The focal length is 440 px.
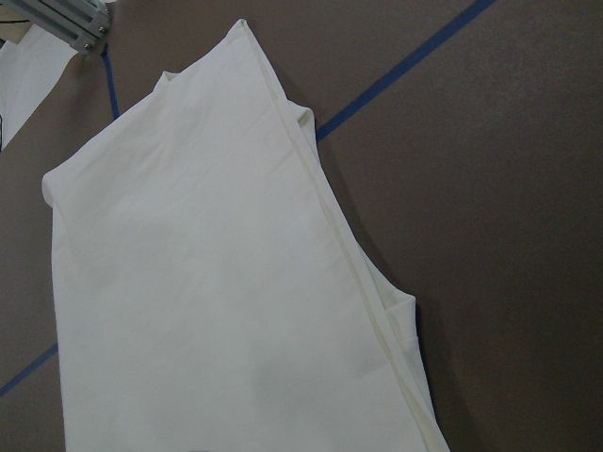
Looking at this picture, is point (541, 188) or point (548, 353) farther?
point (541, 188)

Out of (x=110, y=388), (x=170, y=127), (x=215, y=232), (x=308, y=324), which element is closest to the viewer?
(x=308, y=324)

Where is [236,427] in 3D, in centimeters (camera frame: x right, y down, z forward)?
(-4.5, 13.7, 29.5)

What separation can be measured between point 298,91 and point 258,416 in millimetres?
244

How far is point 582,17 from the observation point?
240 millimetres

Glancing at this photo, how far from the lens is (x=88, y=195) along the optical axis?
48.3 centimetres

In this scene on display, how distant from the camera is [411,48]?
0.984 ft

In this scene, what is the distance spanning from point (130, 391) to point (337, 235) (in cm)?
22.8

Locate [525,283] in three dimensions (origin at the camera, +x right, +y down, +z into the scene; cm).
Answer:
(11.3, 3.0, 22.0)

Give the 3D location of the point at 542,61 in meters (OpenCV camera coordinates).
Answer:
(0.136, -0.093, 0.246)

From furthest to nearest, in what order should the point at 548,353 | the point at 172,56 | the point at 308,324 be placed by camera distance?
the point at 172,56
the point at 308,324
the point at 548,353

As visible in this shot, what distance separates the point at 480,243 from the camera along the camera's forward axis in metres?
0.238

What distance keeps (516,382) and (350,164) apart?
0.543 feet

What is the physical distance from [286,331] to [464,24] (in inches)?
9.13

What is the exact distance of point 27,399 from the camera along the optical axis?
461 millimetres

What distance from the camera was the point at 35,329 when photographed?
0.491 m

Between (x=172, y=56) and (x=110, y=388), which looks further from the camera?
(x=172, y=56)

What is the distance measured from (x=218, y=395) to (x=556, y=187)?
25.3cm

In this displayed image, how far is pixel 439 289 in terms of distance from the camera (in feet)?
0.800

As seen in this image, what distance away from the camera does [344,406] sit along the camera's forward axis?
25.4cm

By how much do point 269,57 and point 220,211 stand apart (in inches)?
5.66

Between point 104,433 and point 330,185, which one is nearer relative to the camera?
point 330,185

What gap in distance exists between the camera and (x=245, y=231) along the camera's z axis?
337 mm
